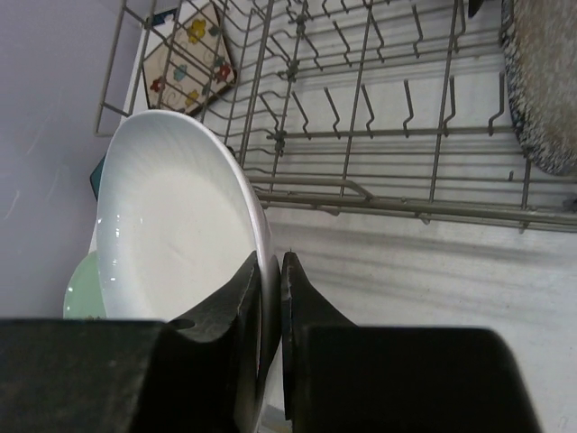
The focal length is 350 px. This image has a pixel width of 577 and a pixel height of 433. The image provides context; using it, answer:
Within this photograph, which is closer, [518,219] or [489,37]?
[518,219]

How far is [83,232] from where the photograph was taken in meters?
0.780

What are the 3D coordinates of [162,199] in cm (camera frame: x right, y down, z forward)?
(-9.4, -1.6, 26.3)

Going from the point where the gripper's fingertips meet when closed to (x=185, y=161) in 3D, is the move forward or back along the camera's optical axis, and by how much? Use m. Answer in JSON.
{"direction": "forward", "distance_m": 0.082}

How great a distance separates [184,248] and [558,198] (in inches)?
14.43

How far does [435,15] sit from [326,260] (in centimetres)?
34.2

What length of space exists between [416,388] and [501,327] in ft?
1.335

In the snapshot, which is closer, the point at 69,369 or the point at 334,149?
the point at 69,369

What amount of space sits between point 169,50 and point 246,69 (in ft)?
0.674

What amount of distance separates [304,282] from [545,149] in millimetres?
302

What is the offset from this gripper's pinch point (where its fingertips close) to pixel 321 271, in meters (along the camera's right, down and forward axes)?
(0.050, 0.051, 0.329)

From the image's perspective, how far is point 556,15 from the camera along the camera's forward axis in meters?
0.280

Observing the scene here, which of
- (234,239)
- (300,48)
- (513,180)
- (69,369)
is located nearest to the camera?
(69,369)

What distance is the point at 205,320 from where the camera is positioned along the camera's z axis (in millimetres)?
77

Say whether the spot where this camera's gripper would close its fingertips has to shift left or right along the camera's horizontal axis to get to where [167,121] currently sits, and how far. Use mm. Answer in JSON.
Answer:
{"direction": "left", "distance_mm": 70}

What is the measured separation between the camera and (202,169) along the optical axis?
0.221m

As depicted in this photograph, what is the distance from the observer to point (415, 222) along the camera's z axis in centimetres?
42.9

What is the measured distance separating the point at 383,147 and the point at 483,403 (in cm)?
45.6

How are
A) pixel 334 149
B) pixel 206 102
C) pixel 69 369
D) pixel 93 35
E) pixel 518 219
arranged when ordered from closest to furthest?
pixel 69 369
pixel 518 219
pixel 334 149
pixel 206 102
pixel 93 35

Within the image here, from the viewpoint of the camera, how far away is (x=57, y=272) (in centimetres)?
73.8

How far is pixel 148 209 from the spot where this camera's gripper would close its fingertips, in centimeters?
16.7

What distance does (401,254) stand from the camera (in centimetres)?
43.0

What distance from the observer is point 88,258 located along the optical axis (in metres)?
0.713

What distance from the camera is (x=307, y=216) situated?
0.505m

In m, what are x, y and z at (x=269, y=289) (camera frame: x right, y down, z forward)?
(-0.007, 0.025, 0.131)

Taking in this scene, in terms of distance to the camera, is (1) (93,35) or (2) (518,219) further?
(1) (93,35)

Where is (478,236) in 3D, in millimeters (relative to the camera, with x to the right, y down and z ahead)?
(212, 17, 392)
